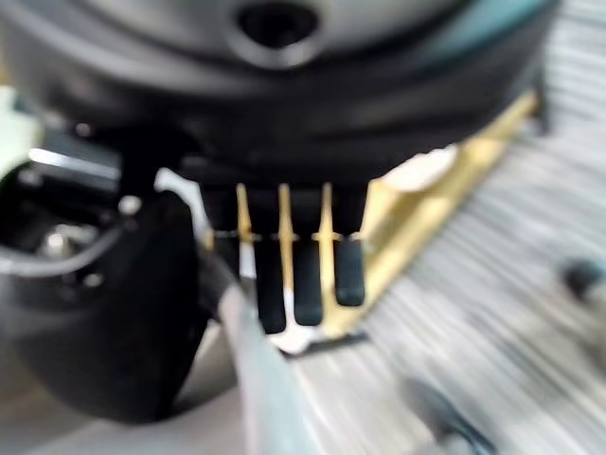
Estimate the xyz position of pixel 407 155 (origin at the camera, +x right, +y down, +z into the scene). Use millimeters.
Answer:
(24, -18, 64)

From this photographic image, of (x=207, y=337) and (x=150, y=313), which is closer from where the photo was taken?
(x=150, y=313)

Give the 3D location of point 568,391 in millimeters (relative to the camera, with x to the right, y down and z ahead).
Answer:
(416, 244, 440)

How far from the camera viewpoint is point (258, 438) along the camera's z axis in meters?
0.06

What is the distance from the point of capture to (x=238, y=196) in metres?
0.11

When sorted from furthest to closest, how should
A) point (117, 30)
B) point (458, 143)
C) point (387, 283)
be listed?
point (387, 283)
point (458, 143)
point (117, 30)

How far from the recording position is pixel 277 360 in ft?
0.25

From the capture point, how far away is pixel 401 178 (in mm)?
364

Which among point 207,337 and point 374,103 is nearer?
point 374,103

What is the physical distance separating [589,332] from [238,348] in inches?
23.30

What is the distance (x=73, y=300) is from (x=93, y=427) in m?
0.04

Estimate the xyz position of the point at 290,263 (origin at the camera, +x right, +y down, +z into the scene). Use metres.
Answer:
(-0.005, 0.011, 0.119)

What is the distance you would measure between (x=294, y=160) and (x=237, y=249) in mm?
61

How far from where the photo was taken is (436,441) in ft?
1.78

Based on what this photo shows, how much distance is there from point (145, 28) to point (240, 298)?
0.210 ft

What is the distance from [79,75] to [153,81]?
11 mm

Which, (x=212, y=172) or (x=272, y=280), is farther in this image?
(x=272, y=280)

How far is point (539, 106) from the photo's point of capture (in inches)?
18.73

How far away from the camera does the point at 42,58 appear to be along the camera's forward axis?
0.136ft

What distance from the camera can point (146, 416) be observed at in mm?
77

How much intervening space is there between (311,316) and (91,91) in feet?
0.30

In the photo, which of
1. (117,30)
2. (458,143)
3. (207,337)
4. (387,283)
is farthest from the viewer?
(387,283)

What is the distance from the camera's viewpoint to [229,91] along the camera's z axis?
0.04m
